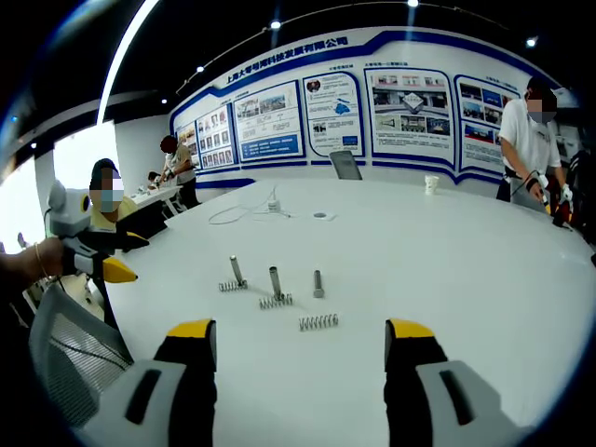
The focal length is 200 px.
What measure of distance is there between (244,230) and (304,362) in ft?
1.448

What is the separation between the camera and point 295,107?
214.5 cm

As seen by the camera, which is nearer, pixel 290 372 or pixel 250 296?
pixel 290 372

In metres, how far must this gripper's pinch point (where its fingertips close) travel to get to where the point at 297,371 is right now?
0.113

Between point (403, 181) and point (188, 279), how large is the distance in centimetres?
220.4

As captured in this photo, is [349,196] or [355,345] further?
[349,196]

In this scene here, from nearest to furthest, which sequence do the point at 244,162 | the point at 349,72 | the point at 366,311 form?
1. the point at 366,311
2. the point at 349,72
3. the point at 244,162

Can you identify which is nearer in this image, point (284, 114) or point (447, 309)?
point (447, 309)

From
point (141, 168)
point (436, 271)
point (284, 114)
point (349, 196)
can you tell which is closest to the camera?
point (436, 271)

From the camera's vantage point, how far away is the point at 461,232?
419mm

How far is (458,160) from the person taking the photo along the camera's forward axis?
149.3cm

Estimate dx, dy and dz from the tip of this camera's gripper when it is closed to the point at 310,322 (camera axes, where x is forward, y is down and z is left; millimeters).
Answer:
(119, 63, -8)

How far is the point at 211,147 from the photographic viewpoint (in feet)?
10.370

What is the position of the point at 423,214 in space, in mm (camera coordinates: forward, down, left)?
(556, -51, -401)

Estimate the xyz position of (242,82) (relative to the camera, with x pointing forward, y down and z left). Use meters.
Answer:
(2.276, -2.270, 0.904)

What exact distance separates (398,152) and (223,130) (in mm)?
2731

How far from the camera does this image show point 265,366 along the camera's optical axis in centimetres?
18.8

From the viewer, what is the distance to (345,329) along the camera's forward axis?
23.1 centimetres

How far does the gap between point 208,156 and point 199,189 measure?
35.91 inches

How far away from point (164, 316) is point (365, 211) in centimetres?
61.1

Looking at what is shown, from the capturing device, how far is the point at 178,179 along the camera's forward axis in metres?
2.183

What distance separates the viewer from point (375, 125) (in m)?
1.811

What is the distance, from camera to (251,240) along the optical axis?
502mm

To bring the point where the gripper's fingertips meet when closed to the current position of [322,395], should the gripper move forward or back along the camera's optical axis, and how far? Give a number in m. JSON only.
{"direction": "forward", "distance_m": 0.024}

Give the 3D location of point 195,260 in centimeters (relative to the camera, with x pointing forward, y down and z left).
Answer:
(42.8, 7.4, 26.2)

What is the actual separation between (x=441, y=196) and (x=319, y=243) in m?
0.688

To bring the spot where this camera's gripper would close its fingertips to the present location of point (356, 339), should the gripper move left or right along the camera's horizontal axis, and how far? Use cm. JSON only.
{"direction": "right", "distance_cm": 6.5}
